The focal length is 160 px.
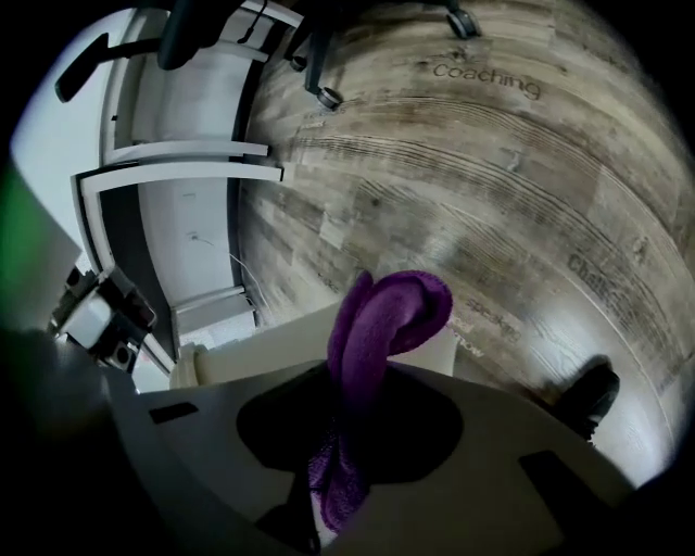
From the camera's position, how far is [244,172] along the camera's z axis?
1.545 feet

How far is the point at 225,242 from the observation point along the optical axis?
1.167 meters

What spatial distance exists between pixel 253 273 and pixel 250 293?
36.1cm

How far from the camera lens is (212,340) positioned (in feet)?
3.788

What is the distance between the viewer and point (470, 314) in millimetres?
263

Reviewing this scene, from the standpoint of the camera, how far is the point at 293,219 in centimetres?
58.0

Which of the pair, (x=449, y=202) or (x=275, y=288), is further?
(x=275, y=288)

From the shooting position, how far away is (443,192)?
0.247 meters

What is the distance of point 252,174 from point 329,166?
329mm

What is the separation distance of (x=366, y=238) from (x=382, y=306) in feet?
1.043

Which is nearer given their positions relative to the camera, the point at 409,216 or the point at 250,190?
the point at 409,216

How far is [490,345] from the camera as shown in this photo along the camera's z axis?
0.799ft

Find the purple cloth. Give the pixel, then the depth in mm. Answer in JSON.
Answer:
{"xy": [381, 320], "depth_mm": 83}

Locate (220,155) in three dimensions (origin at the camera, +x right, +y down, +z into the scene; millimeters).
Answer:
(-870, -836, 768)

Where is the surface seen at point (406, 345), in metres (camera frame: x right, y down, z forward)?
(0.035, 0.041, 0.095)

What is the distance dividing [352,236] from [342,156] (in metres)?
0.214

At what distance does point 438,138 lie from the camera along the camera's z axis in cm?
21.9

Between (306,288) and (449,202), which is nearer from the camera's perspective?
(449,202)
